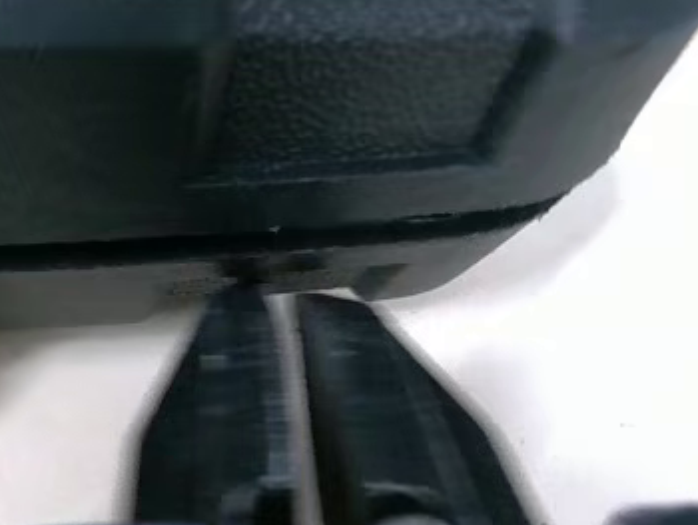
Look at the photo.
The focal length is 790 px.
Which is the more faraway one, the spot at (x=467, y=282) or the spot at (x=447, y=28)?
the spot at (x=467, y=282)
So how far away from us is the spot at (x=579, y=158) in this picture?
approx. 86 millimeters
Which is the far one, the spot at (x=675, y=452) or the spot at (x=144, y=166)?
the spot at (x=675, y=452)
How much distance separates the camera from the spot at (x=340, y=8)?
approx. 62 millimeters
